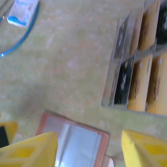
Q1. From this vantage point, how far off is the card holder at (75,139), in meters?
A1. 0.291 m

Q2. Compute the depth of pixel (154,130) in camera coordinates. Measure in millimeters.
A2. 250 mm

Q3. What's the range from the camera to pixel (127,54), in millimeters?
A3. 254 mm

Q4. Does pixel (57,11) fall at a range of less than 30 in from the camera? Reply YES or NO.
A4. YES

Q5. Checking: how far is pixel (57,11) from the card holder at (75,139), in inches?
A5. 14.0 in

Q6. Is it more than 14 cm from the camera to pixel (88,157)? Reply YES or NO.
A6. YES

